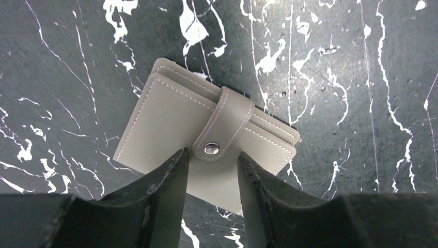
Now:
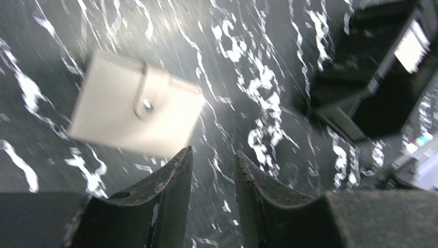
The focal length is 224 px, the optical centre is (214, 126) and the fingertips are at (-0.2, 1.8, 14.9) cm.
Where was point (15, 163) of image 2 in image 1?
[185, 233]
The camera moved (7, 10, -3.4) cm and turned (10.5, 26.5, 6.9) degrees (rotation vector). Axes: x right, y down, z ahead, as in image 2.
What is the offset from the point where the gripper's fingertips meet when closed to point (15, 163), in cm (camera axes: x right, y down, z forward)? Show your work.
Match in image 1: (185, 233)
Lens distortion: small
Without the rotation = (185, 233) rotated by (-10.5, -26.5, -6.9) degrees = (73, 329)
Shift in y = 329 − 163 = 166 px
Pixels from centre = 329 − 126 = 203 px
Depth = (focal length × move down − pixels from centre × move ahead) / shift = (224 × 10 − 203 × (-3.4)) / 166 = (2240 − (-690.2)) / 166 = 2930.2 / 166 = 17.7 cm
Right of the camera ≈ -16.0 cm
Down from the camera ≈ 3.0 cm
From the fingertips = (right, down, depth) − fingertips = (-16.0, 3.0, 17.7) − (-0.2, 1.8, 14.9) = (-15.8, 1.2, 2.8) cm
Between the fingers? no
